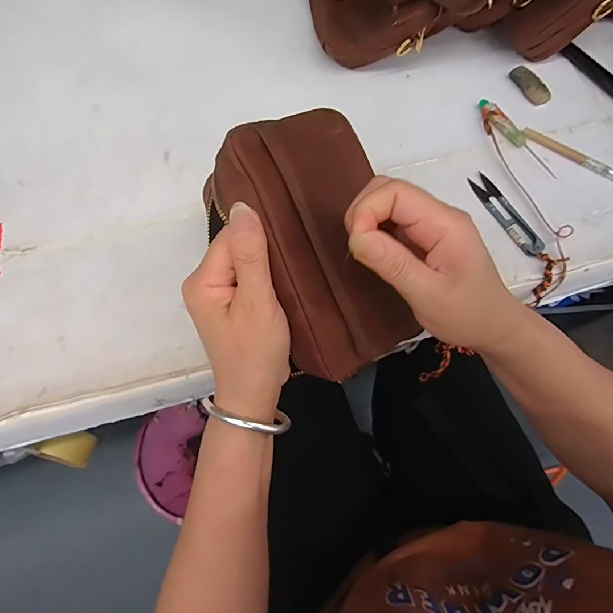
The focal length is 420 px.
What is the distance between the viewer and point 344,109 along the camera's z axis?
45.9 centimetres

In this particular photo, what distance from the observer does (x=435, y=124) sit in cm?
46.0

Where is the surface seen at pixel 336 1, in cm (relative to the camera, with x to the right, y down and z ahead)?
(3.4, -35.1, 47.9)

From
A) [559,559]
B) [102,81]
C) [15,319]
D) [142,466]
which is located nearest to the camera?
[559,559]

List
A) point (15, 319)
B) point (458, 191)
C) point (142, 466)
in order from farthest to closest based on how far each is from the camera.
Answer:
point (142, 466)
point (458, 191)
point (15, 319)

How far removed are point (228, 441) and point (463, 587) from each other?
0.21 meters

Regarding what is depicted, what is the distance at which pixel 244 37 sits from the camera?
51.0 centimetres

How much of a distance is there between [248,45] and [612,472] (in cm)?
56.6

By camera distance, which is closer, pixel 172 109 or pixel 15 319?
pixel 15 319

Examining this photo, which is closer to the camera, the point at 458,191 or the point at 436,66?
the point at 458,191

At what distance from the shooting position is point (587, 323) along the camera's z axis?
0.97 metres

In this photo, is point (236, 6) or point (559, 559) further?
point (236, 6)

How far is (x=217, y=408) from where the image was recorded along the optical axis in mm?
261

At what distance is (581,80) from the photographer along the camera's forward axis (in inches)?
18.89

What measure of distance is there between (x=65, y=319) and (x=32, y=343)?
3.2 centimetres

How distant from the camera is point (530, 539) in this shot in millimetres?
317

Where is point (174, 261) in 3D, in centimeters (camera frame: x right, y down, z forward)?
(-12.6, -4.3, 39.6)

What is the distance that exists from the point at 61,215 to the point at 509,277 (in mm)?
438

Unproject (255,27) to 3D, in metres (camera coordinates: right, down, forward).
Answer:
(-0.063, -0.345, 0.513)

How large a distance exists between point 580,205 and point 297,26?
38.3cm

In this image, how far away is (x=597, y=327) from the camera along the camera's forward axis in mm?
960

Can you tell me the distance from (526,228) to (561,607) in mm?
305

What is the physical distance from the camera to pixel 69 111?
1.509 feet
